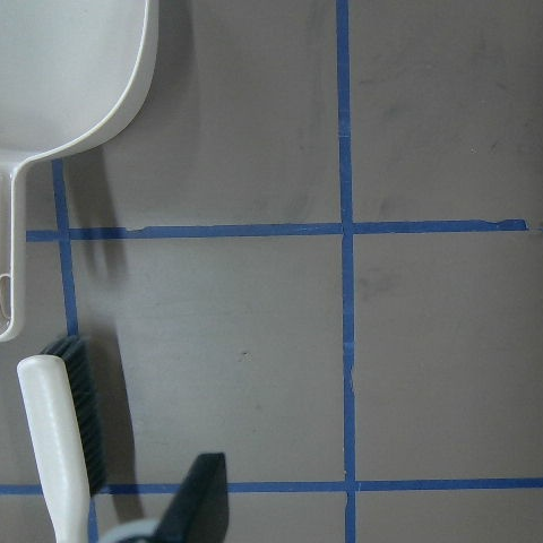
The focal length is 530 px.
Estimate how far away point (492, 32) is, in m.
0.424
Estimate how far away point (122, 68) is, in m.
0.430
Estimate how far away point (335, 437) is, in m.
0.480
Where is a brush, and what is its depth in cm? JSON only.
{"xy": [54, 378], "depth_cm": 41.9}
